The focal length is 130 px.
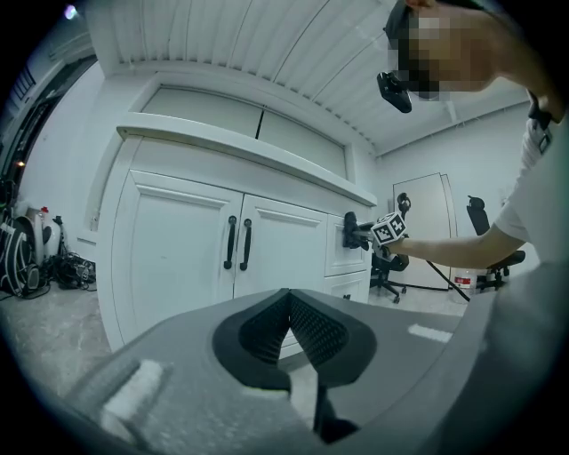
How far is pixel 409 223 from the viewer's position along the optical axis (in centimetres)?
168.1

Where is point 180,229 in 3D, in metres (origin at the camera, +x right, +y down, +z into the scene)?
(-0.223, 0.013, 0.240)

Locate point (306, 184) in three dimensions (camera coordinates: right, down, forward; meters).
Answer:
(0.065, -0.126, 0.417)

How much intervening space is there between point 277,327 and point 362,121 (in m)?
3.15

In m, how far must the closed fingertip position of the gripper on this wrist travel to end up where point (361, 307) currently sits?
0.06

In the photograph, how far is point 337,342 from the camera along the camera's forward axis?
0.06 meters

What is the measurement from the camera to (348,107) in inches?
69.88

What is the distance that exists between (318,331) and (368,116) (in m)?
3.10

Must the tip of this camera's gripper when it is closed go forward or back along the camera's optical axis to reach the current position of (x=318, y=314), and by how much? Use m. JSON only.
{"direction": "back", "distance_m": 0.037}

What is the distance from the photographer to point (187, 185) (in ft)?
0.82

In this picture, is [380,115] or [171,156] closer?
[171,156]

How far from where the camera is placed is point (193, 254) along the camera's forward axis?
0.817ft

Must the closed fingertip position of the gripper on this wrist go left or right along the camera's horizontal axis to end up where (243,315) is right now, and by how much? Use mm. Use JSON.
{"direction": "left", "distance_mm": 33}

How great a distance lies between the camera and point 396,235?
32.3 centimetres

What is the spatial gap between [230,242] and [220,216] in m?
0.07

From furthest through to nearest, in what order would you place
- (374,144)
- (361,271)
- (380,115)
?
(374,144)
(380,115)
(361,271)

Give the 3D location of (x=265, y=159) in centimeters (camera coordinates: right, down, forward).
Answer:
(-5.3, -16.6, 32.6)

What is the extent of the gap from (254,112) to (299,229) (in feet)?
6.83

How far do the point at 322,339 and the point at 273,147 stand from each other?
0.38 meters

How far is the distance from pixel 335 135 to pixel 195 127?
265.5 centimetres

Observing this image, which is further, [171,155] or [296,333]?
[171,155]

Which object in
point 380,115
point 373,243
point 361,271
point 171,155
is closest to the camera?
point 171,155

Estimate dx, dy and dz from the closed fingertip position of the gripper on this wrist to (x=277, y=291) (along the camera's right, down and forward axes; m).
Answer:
(-0.015, 0.002, -0.008)

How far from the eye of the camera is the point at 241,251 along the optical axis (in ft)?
0.98

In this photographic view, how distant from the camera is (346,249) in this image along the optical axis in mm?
497

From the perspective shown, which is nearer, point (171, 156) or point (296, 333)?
point (296, 333)

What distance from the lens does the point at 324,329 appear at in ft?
0.22
